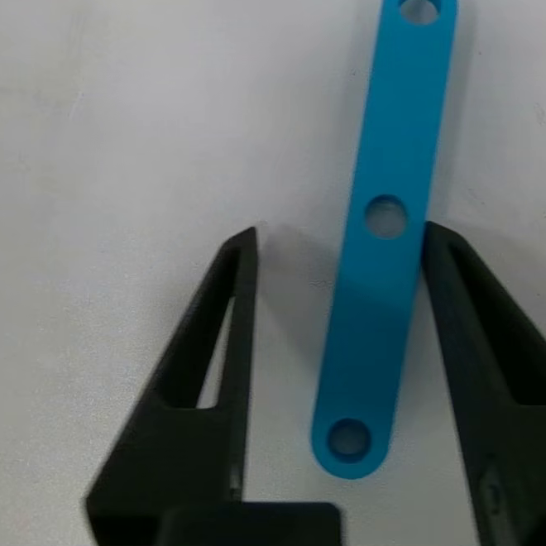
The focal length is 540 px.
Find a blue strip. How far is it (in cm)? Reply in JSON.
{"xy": [411, 58], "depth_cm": 12.2}
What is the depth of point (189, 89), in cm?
13.5
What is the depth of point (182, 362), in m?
0.104
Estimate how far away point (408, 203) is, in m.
0.125
